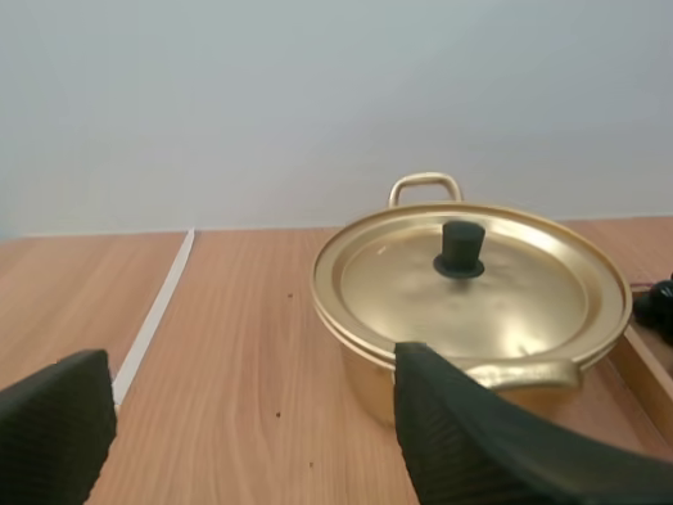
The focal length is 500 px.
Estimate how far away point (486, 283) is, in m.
0.273
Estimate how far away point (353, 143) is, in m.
0.462
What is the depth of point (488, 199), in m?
0.486
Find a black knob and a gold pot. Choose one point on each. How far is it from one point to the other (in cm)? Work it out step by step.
Black knob: pixel (459, 261), depth ~ 27.8 cm
Gold pot: pixel (518, 300), depth ~ 26.2 cm
Difference across the image ~ 3.3 cm
Depth difference = 27.8 - 26.2 = 1.6 cm
Straight-line distance = sqrt(difference across the image**2 + depth difference**2) = sqrt(3.3**2 + 1.6**2) = 3.7 cm
